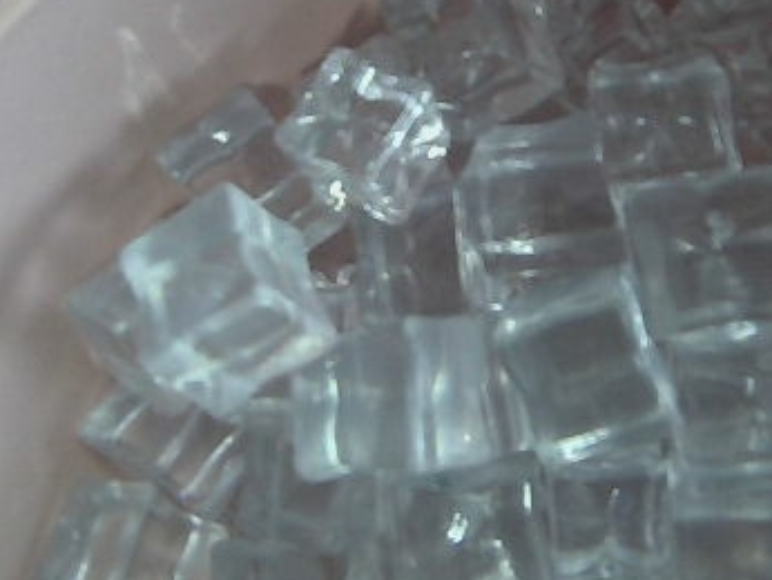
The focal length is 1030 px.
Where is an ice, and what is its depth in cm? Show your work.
Position in the image: (364, 132)
Endpoints: (303, 93), (429, 175)
Span in pixels = √((429 − 303)² + (175 − 93)²) = 150 px
Actual span ≈ 2.3 cm
Depth = focal length × actual span / span in pixels = 1030 × 2.3 / 150 = 15.8 cm
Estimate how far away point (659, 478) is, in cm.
15.6
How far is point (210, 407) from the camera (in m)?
0.151
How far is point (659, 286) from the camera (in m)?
0.154
